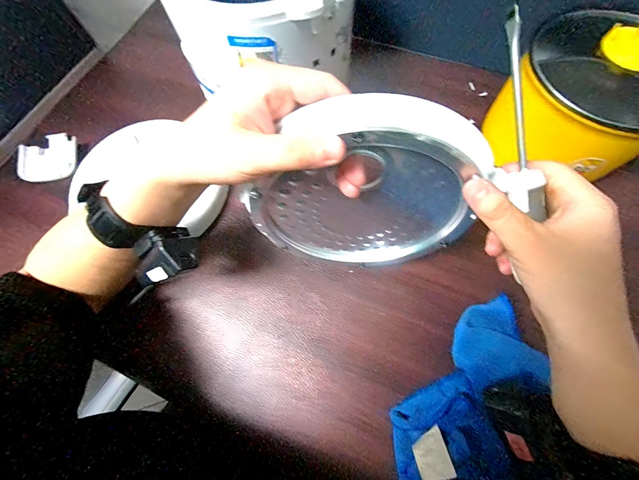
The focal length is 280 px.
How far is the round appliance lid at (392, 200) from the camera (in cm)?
23.3
